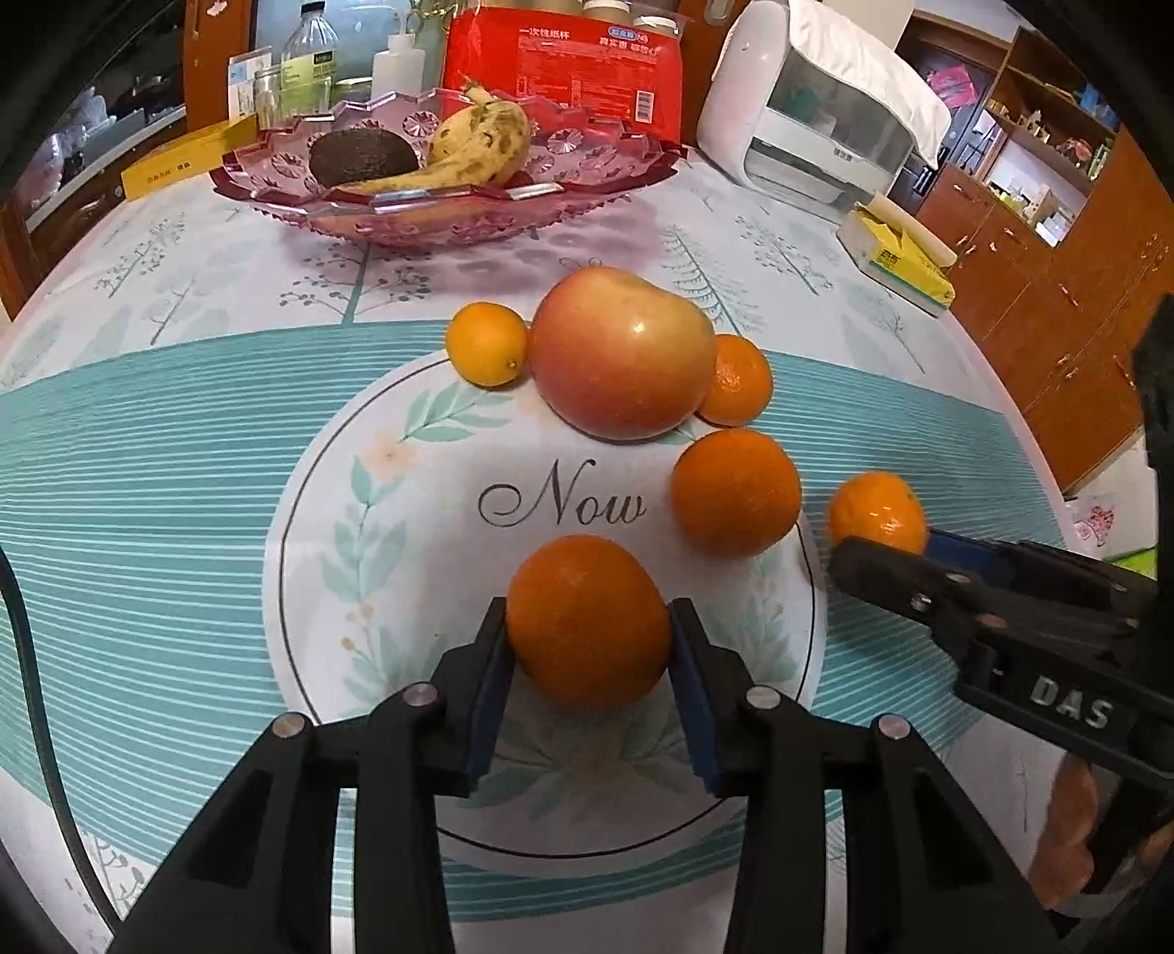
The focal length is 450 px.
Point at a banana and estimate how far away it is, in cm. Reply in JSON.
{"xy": [470, 147], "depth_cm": 17.7}
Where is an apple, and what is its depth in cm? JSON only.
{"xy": [622, 362], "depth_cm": 13.1}
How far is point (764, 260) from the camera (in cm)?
30.8
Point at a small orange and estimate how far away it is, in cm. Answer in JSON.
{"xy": [486, 343], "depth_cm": 15.3}
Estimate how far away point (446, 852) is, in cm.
9.1
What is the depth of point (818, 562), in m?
0.17
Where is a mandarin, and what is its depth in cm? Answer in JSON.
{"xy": [588, 618], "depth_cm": 9.2}
